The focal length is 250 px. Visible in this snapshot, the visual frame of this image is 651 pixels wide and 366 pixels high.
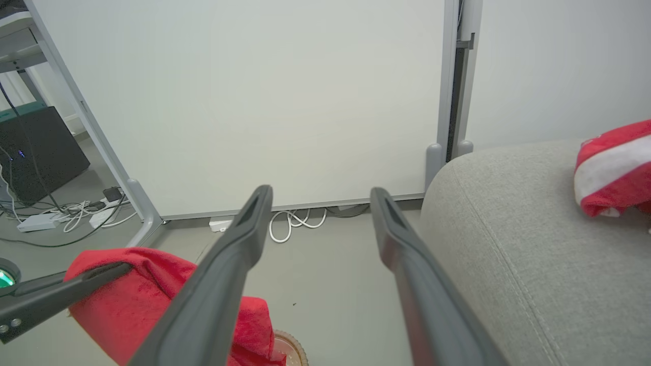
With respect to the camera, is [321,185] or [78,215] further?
[78,215]

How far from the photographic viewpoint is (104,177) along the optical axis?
1.570 m

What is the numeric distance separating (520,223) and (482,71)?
464 millimetres

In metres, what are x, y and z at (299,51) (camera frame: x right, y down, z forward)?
(-0.054, -0.302, 0.575)

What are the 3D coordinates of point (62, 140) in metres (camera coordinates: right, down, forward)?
(-1.734, -0.276, 1.579)

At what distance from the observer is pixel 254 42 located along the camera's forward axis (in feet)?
1.874

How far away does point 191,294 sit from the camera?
61 mm

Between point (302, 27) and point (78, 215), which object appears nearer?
point (302, 27)

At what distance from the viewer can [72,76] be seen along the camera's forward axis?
2.091 ft

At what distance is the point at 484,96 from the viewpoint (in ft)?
1.963

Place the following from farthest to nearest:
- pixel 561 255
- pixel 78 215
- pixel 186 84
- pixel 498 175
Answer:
pixel 78 215 > pixel 186 84 > pixel 498 175 > pixel 561 255

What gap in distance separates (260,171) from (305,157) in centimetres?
15.1

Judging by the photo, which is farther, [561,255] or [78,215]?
[78,215]

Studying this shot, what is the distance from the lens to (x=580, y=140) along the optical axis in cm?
39.1

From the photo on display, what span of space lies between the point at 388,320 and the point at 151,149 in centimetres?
79.8

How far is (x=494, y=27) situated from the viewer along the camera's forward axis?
1.697ft

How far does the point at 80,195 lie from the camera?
4.519ft

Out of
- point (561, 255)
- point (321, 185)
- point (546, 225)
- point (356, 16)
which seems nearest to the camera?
point (561, 255)

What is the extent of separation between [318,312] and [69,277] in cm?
49.7

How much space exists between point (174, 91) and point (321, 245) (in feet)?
1.927

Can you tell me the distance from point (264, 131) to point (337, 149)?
0.681 feet

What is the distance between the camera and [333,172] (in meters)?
0.742

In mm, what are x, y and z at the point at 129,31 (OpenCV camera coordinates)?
(-462, -359, 572)
